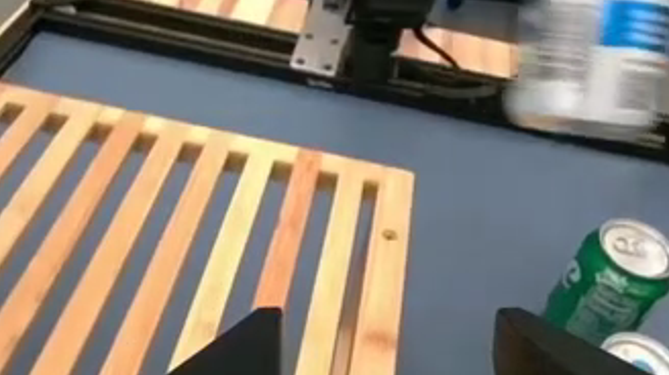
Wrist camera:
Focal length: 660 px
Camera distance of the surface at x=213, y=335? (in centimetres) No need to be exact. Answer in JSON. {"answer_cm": 31}
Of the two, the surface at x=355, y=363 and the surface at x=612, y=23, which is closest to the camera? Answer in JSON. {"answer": "surface at x=612, y=23"}
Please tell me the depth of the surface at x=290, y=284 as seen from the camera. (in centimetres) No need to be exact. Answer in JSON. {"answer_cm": 34}
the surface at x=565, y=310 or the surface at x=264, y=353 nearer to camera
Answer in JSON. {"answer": "surface at x=264, y=353"}
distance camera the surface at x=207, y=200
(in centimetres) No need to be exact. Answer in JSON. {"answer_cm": 37}
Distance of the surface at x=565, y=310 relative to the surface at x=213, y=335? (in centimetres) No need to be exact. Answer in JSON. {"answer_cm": 30}
